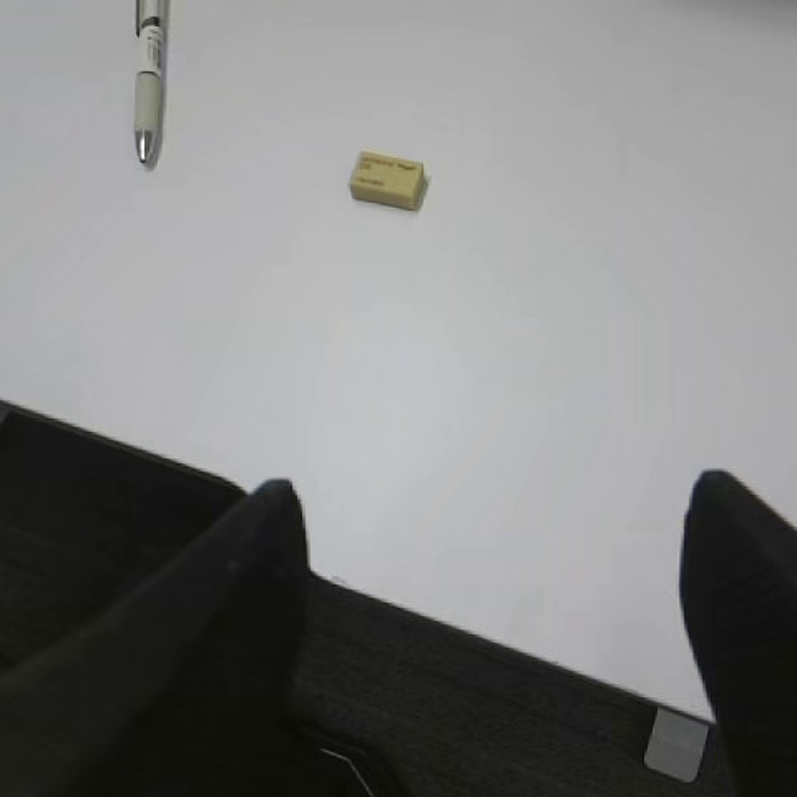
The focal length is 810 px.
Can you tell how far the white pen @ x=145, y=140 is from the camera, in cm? 40.0
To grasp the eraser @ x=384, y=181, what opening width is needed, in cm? 2.2
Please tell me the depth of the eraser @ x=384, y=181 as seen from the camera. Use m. 0.382
